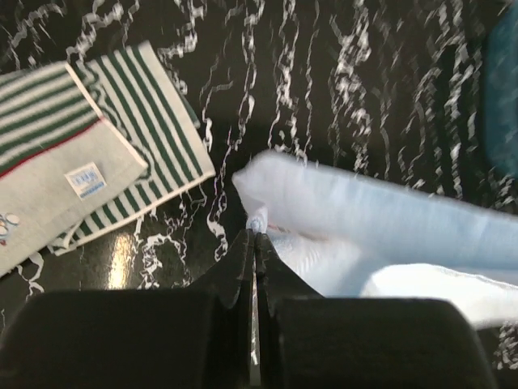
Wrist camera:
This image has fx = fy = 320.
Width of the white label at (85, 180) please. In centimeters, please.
I'd say 3.4 centimeters.
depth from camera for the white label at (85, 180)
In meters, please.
I'd say 0.373 meters.
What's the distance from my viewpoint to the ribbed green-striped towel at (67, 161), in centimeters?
About 37.3 centimeters from the camera.
